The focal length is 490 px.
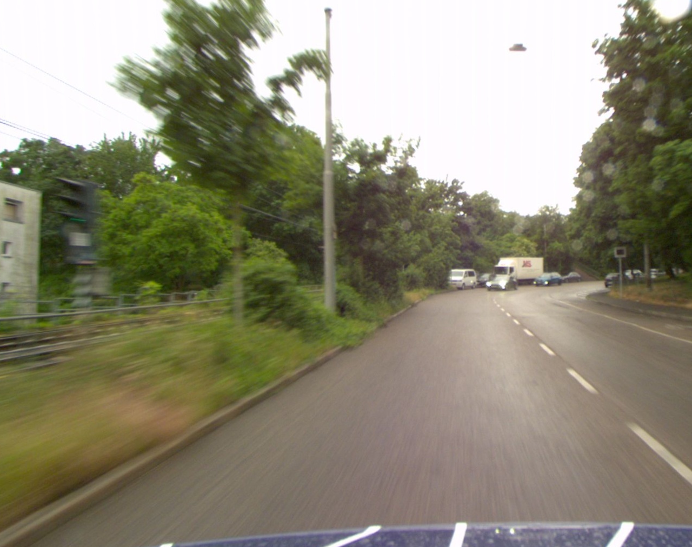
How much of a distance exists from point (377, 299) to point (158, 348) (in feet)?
33.3

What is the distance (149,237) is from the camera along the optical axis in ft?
135

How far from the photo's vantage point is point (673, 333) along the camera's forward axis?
1207 cm

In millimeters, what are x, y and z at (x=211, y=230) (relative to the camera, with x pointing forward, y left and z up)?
(43442, 10140, 3447)

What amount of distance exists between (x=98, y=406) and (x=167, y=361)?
140cm

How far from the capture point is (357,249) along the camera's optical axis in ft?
63.4

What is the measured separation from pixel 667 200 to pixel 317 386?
15537mm

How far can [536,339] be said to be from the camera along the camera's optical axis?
461 inches

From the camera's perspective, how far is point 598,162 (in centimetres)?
2222

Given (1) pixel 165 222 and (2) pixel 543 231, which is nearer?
(1) pixel 165 222

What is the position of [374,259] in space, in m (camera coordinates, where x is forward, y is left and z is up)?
(19.44, -1.28, 0.54)

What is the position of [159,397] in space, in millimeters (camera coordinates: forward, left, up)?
(5638, 1801, -1273)

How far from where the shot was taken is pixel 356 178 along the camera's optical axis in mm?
17198

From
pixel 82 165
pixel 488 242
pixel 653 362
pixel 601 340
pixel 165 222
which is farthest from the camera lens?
pixel 488 242

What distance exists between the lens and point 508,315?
61.2 feet

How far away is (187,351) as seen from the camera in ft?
23.2

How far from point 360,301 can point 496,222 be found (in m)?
60.7

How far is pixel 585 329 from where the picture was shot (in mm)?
13537

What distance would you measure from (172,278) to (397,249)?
31880 millimetres

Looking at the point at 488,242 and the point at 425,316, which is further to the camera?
the point at 488,242

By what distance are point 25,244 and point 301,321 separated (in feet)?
117

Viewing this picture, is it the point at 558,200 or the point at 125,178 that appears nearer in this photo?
the point at 125,178

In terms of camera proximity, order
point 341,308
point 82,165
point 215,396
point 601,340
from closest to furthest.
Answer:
point 215,396 → point 601,340 → point 341,308 → point 82,165
